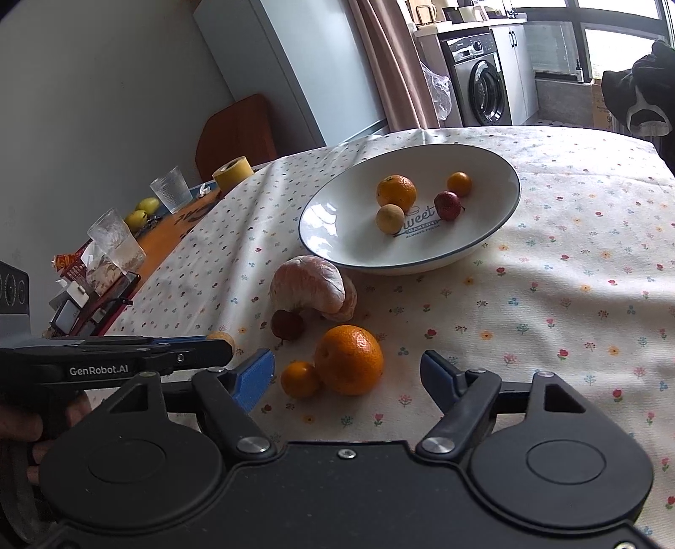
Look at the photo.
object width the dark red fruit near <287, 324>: 2.8 centimetres.
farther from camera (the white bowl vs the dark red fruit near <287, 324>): The white bowl.
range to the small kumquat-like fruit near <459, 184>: 28.7 centimetres.
